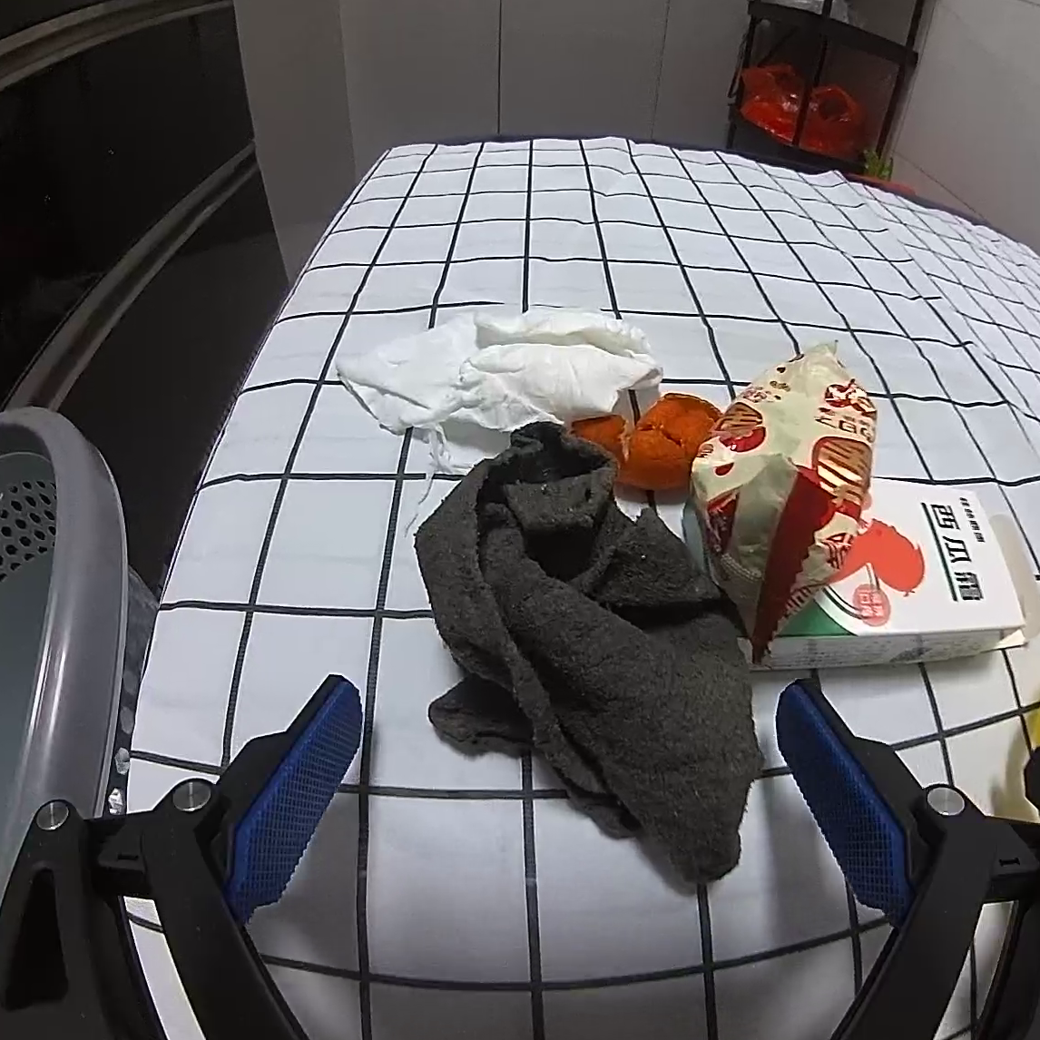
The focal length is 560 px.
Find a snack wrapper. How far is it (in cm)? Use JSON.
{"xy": [789, 495], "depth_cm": 9.0}
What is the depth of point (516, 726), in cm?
12.3
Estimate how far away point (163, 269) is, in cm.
46.0
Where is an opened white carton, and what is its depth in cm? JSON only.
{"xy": [925, 586], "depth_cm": 12.6}
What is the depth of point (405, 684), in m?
0.132
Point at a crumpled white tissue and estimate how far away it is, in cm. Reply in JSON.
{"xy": [516, 368], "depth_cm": 17.1}
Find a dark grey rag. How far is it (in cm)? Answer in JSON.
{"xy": [598, 650], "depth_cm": 9.5}
